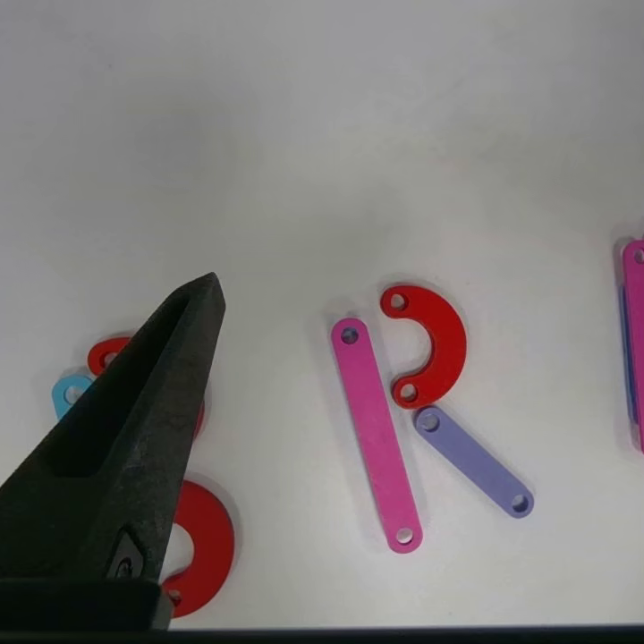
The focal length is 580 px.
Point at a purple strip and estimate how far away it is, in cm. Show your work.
Position in the image: (473, 461)
Endpoints: (418, 410), (530, 512)
Size in pixels = √((530 - 418)² + (512 - 410)²) = 151 px
Actual size ≈ 9.0 cm
Depth = focal length · actual size / size in pixels = 580 · 9.0 / 151 = 34.6 cm
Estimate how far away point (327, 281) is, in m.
0.318
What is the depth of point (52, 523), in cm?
6.8
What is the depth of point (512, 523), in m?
0.334
